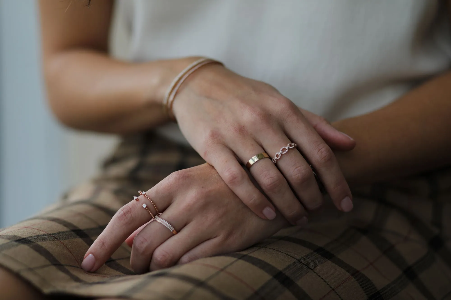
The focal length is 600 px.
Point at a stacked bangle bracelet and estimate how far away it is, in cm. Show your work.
Pixel: (180, 81)
Edges: (162, 107), (203, 57)
Span in pixels = √((203 - 162)² + (107 - 57)²) = 65 px
True span ≈ 6.2 cm
Distance = focal length × true span / span in pixels = 600 × 6.2 / 65 = 57.2 cm
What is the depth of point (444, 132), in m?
0.571
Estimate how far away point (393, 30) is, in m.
0.603
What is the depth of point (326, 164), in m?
0.508
